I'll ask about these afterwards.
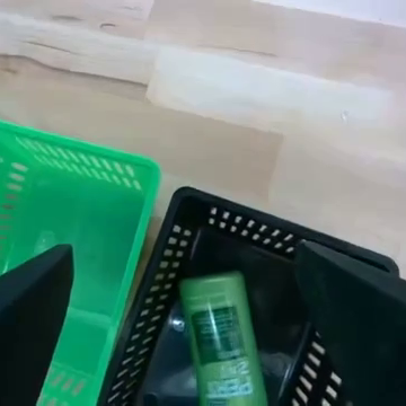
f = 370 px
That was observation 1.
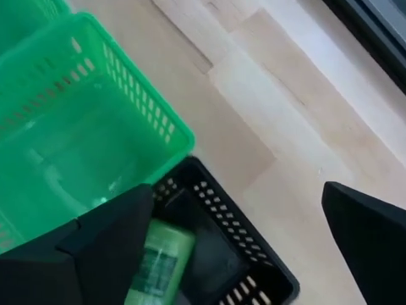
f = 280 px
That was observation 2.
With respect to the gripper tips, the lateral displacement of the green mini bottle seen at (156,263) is 0.052 m to the left.
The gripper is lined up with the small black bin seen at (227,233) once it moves 0.003 m to the left and 0.079 m down.
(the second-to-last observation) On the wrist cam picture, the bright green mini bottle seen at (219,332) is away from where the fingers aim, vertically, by 0.083 m down.
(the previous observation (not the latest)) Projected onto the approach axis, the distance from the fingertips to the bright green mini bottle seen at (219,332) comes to 0.070 m.
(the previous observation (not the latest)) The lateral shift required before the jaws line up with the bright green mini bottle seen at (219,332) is 0.023 m to the right.
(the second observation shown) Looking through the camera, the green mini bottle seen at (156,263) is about 0.186 m away.
